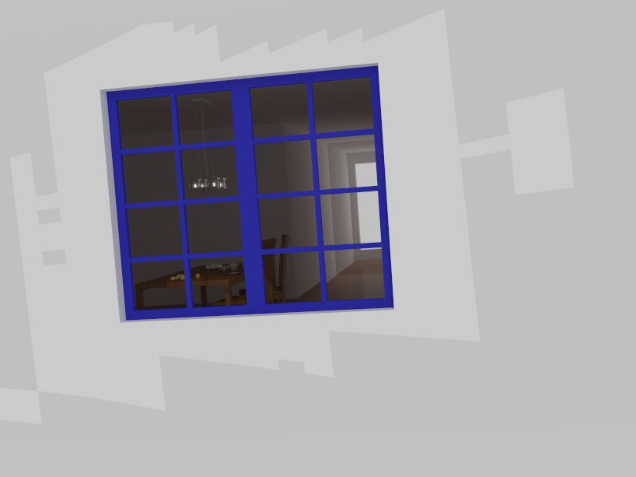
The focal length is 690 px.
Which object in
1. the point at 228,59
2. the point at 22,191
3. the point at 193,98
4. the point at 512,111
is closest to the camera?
the point at 512,111

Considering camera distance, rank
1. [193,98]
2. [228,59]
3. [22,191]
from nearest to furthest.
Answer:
[228,59] → [22,191] → [193,98]

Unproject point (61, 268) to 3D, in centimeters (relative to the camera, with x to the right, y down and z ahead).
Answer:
(-160, 19, 436)

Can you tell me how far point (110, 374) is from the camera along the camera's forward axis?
14.3 feet

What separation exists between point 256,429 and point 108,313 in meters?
1.17

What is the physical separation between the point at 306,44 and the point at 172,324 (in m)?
1.86

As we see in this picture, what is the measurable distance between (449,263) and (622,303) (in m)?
0.98

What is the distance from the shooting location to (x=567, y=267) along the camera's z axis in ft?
12.6

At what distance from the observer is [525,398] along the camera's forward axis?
3920 millimetres

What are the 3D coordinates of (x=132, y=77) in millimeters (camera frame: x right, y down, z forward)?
(-1118, -971, 4208)

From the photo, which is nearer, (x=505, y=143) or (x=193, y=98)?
(x=505, y=143)

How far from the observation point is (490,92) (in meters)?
3.85

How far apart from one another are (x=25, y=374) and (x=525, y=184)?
130 inches

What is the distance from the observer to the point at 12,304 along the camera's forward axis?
4.43 m

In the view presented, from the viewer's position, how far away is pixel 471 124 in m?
3.88

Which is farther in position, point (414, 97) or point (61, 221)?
point (61, 221)

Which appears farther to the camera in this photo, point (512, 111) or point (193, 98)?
point (193, 98)

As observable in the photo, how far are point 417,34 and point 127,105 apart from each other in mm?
4071

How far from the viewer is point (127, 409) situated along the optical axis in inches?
171

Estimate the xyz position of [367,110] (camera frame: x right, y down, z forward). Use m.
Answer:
(0.63, -1.61, 8.71)

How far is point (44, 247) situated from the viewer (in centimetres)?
437

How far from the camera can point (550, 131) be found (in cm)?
381

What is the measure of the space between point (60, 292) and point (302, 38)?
2.16m
